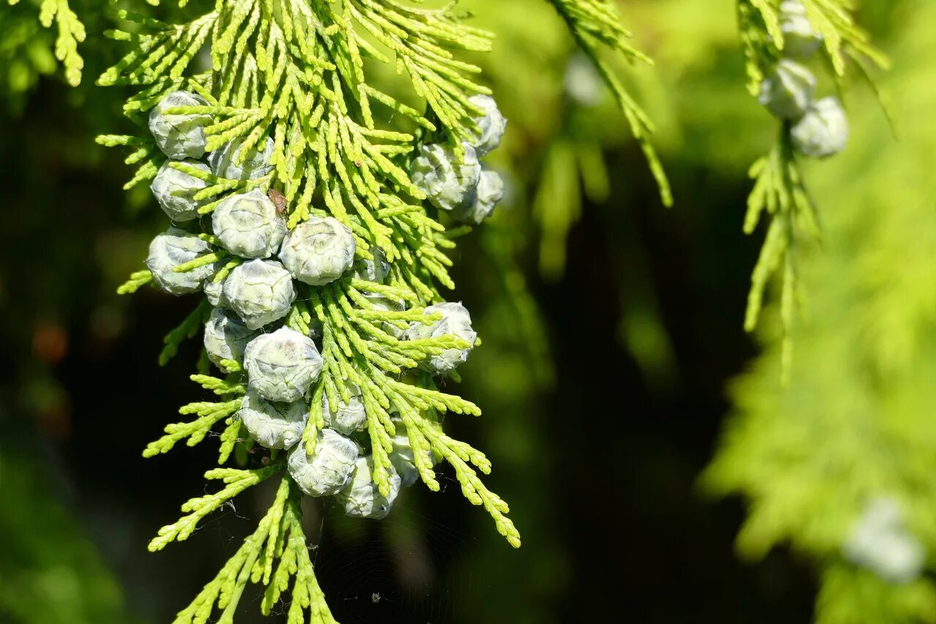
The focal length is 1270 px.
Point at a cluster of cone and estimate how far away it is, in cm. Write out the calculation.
Position in the image: (273, 301)
Endpoints: (161, 102), (390, 507)
Size in pixels = √((390 - 161)² + (507 - 102)²) = 465 px
Actual size ≈ 5.7 cm
Depth = focal length · actual size / size in pixels = 1270 · 5.7 / 465 = 15.6 cm
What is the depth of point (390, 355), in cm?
16.0
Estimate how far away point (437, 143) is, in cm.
16.8
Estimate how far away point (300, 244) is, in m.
0.154
